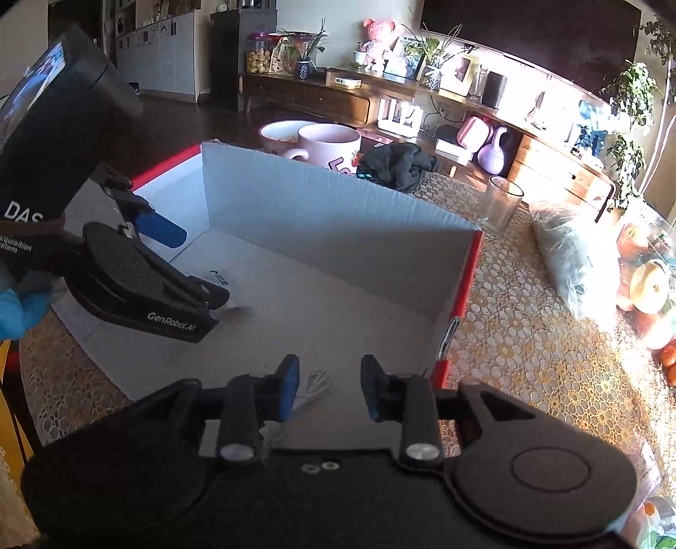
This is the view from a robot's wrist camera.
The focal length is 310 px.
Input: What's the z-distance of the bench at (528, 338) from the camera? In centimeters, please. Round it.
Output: 29 cm.
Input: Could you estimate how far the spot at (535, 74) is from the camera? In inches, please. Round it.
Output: 44 in.
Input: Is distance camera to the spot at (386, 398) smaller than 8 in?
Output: Yes.
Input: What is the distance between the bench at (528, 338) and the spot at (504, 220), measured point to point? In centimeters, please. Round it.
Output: 18 cm.
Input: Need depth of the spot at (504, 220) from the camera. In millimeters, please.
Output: 380 mm.
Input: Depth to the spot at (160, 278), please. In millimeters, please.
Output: 133 mm.
